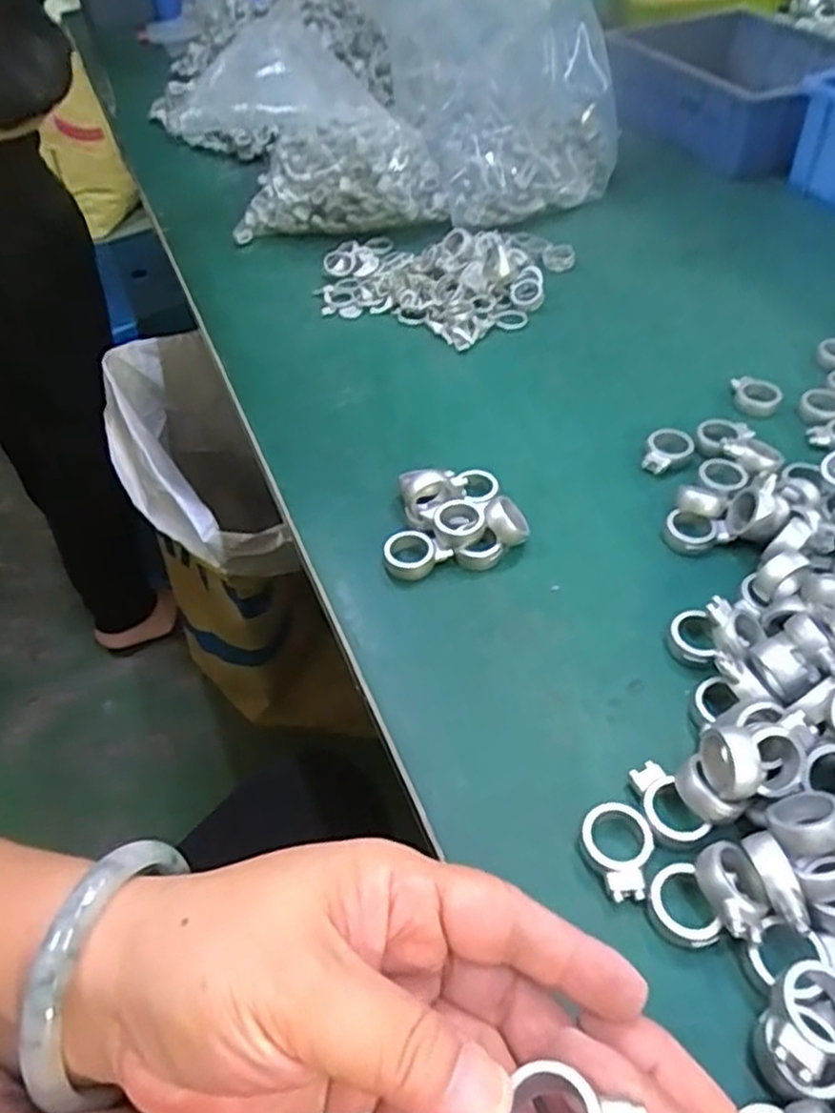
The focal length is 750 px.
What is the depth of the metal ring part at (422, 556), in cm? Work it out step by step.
Opposite edges: (382, 556), (453, 556)
Physical size ≈ 3.6 cm
Apparent size = 453 - 382 = 71 px
Depth = focal length × physical size / apparent size = 750 × 3.6 / 71 = 38.0 cm
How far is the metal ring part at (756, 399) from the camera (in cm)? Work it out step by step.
Opposite edges: (732, 397), (782, 397)
Physical size ≈ 3.1 cm
Apparent size = 782 - 732 = 50 px
Depth = focal length × physical size / apparent size = 750 × 3.1 / 50 = 46.5 cm
